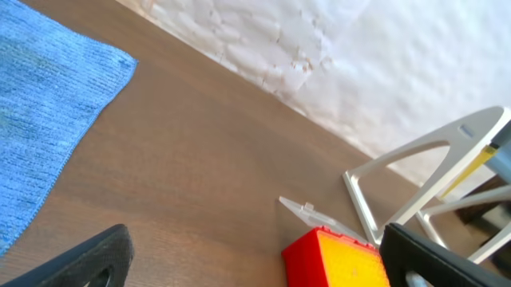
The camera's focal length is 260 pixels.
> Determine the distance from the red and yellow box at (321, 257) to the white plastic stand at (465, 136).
The actual distance between the red and yellow box at (321, 257) and the white plastic stand at (465, 136) is close to 314 mm.
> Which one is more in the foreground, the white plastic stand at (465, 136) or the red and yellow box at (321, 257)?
Out of the white plastic stand at (465, 136) and the red and yellow box at (321, 257), closest to the camera is the red and yellow box.
